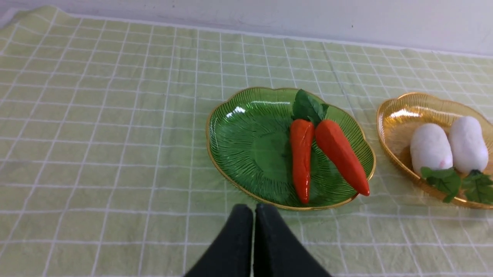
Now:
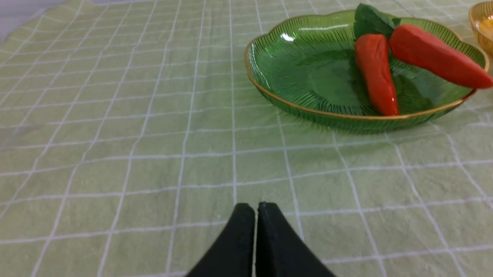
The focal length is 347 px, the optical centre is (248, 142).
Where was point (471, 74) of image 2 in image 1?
[357, 181]
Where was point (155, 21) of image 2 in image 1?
[128, 51]
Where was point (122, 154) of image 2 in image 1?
[99, 205]
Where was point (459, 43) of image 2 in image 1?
[360, 142]
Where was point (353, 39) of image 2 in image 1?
[291, 115]
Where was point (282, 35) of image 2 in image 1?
[238, 104]
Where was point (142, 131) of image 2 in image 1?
[115, 182]
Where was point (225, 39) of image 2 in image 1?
[190, 88]
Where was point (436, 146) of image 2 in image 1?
[328, 227]
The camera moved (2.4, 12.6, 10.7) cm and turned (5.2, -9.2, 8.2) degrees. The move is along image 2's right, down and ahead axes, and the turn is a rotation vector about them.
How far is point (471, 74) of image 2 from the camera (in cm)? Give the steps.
Same point in image 1: (357, 181)
Lens distortion: small
With the camera's turn undone = (357, 181) rotated by (-5.2, 9.2, -8.2) degrees = (431, 196)
Parallax in y = 196 - 74 = 122 px
Pixels from centre = 196 - 142 = 54 px
Depth = (focal length * move down - pixels from centre * move ahead) / parallax = (347 * 12.6 - 54 * 10.7) / 122 = (4372.2 - 577.8) / 122 = 3794.4 / 122 = 31.1 cm
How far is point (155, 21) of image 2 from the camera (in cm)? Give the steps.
Same point in image 1: (128, 51)
Lens distortion: small
With the camera's turn undone = (128, 51) rotated by (-5.2, 9.2, -8.2) degrees = (180, 100)
Parallax in y = 100 - 21 = 79 px
Pixels from centre = 100 - 142 = -42 px
Depth = (focal length * move down - pixels from centre * move ahead) / parallax = (347 * 12.6 - (-42) * 10.7) / 79 = (4372.2 - (-449.4)) / 79 = 4821.6 / 79 = 61.0 cm
